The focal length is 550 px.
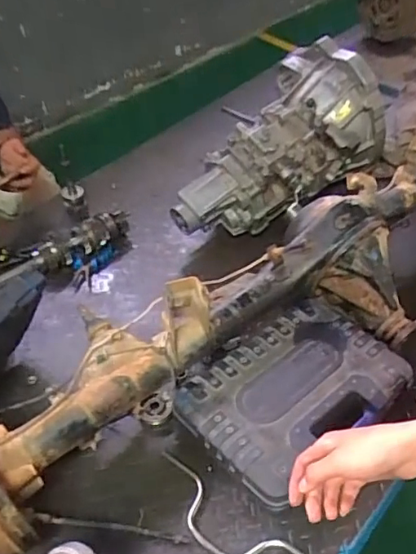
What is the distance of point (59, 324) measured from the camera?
3.995 feet

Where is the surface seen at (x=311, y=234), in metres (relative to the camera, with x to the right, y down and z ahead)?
(0.194, -0.078, 1.028)

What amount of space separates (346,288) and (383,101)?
536 millimetres

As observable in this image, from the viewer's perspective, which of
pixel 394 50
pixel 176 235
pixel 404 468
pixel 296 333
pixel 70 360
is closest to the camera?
pixel 404 468

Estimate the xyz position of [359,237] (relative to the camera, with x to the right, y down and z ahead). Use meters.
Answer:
(0.287, -0.075, 1.031)

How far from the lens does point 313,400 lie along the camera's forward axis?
917 mm

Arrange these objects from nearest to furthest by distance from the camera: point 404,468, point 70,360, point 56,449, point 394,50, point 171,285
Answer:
point 404,468, point 56,449, point 171,285, point 70,360, point 394,50

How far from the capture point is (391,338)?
1018 mm

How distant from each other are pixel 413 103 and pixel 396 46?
74.6cm

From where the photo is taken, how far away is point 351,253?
1032mm

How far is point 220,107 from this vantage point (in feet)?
6.139

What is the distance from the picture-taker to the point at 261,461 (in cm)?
84.7

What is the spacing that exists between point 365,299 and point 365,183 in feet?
0.749

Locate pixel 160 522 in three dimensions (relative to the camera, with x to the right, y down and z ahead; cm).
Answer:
(-7.8, 39.6, 86.3)

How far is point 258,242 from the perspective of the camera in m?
1.378

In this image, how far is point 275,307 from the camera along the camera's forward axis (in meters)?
1.050

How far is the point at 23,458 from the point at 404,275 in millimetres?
907

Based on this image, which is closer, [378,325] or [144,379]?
[144,379]

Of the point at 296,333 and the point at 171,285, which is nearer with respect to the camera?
the point at 171,285

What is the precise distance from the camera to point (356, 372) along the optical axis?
3.149ft

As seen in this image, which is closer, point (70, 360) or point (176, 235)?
point (70, 360)

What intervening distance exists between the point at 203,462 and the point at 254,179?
642mm

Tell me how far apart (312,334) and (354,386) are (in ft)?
0.462
